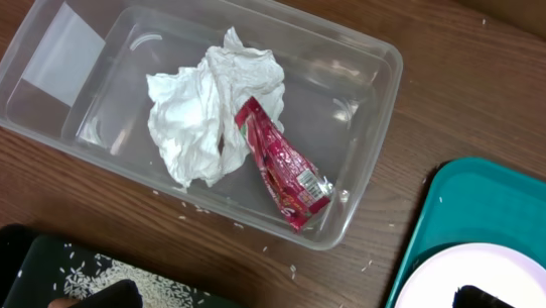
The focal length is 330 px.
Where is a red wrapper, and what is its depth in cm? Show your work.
Pixel: (298, 188)
Edges: (237, 113), (315, 212)
Size in the image = √((315 − 237)² + (212 − 113)²) = 126 px
Physical size ≈ 13.1 cm
Depth = focal length × physical size / size in the image = 330 × 13.1 / 126 = 34.3 cm
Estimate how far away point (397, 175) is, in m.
0.370
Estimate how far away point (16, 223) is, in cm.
35.8
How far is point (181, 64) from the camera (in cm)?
38.5
